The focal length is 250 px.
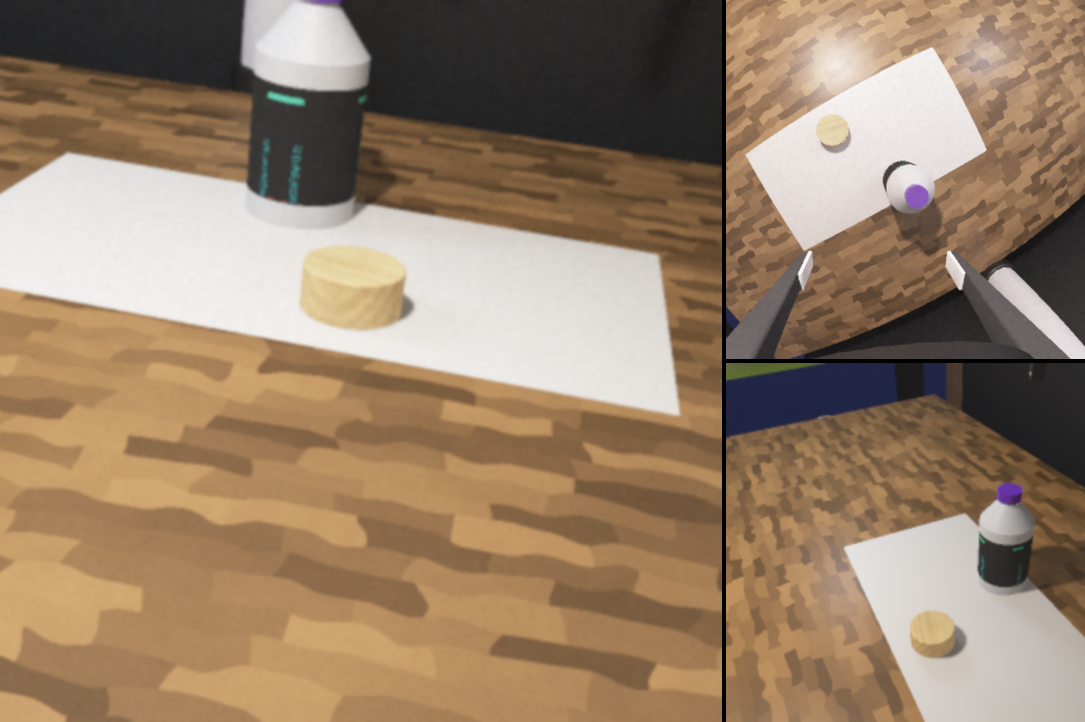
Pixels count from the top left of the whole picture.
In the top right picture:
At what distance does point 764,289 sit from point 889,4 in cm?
64.7

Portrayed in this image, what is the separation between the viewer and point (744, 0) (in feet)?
1.168

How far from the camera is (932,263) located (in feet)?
1.650

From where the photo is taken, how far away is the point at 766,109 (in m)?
0.405

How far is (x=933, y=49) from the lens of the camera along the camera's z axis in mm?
436

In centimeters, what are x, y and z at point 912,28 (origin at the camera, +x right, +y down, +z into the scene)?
(2.3, -28.5, 42.4)

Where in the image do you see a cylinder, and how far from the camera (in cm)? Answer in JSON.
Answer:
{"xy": [832, 129], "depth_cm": 40.7}

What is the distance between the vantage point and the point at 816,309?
48.3cm

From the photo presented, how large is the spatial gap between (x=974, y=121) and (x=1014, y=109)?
0.325 feet

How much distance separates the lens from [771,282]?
0.457 metres

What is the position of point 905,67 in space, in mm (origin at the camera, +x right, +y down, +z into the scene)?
(7, -204, 434)

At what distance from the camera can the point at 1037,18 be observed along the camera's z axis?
1.506ft

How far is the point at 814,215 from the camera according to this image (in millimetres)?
450

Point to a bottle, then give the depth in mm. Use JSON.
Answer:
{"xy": [905, 181], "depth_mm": 341}
